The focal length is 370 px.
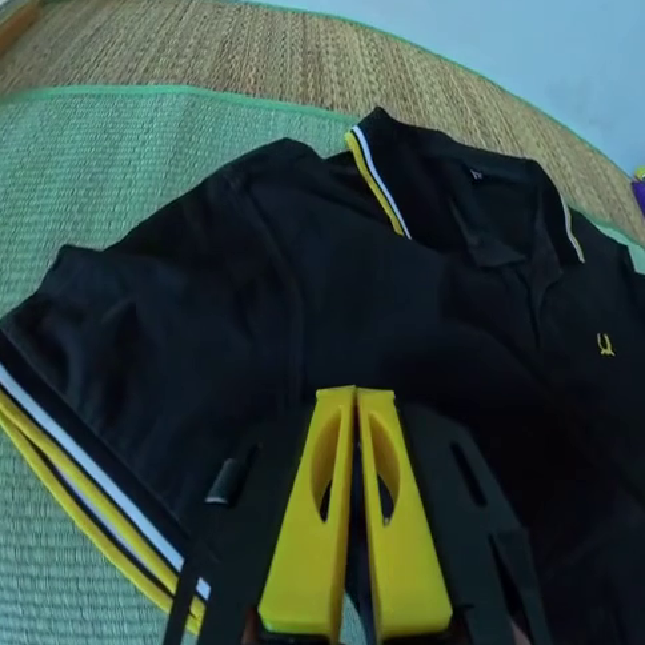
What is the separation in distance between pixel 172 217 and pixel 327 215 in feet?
0.326

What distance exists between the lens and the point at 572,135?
583 millimetres

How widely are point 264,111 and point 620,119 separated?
709 millimetres

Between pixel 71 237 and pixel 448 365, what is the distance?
0.253 meters

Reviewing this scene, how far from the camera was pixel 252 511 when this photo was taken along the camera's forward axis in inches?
2.96

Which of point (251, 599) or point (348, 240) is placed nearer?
point (251, 599)

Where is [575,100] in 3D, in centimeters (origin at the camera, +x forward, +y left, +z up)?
(53.8, -43.8, 43.7)

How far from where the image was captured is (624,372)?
0.315 meters

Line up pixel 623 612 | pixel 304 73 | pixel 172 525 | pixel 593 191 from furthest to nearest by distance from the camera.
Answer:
1. pixel 593 191
2. pixel 304 73
3. pixel 623 612
4. pixel 172 525

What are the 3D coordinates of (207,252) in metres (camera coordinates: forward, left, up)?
(0.211, 0.065, 0.041)

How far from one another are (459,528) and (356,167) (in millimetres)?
274

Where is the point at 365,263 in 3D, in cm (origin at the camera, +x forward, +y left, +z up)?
(24.7, -2.8, 4.0)

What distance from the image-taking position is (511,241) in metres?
0.315

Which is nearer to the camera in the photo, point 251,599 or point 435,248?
point 251,599

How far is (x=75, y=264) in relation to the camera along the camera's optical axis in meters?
0.182

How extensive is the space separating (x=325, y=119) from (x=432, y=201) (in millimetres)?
124

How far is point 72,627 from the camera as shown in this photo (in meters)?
0.117

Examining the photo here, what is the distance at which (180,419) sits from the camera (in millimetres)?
167

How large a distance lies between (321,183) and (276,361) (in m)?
0.139

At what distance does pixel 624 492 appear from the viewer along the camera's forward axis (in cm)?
24.3

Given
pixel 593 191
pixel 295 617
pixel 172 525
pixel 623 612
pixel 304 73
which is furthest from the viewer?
pixel 593 191

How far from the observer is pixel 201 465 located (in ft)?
0.528

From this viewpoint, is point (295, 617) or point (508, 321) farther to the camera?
point (508, 321)
